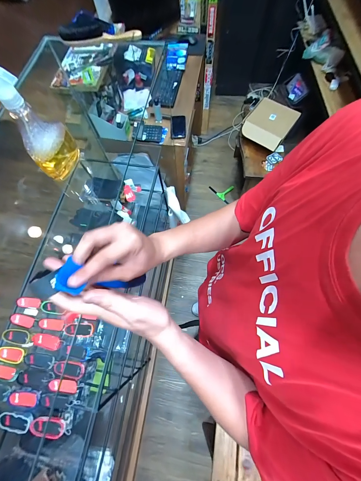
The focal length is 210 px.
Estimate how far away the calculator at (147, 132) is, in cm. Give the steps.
Endpoints: (132, 130), (162, 134)
Real size ≈ 15.2 cm
Size in pixels = √((162 - 132)² + (134 - 130)²) = 30 px
Depth = focal length · real size / size in pixels = 210 · 15.2 / 30 = 106.4 cm
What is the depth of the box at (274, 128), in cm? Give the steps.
Endpoints: (280, 103), (258, 144)
Real size ≈ 29.1 cm
Size in pixels = √((280 - 258)² + (144 - 103)²) = 47 px
Depth = focal length · real size / size in pixels = 210 · 29.1 / 47 = 130.0 cm
